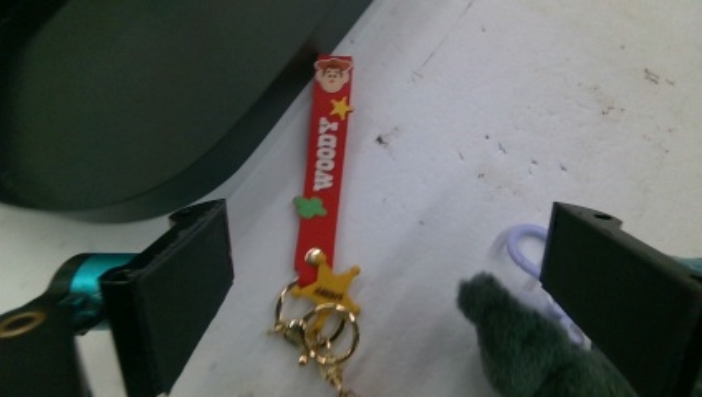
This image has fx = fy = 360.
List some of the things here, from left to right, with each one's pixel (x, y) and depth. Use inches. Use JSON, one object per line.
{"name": "red keychain strap", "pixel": [317, 209], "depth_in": 6.2}
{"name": "purple cord loop", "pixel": [517, 234], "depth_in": 6.4}
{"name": "dark green plush toy", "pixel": [524, 353], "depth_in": 4.5}

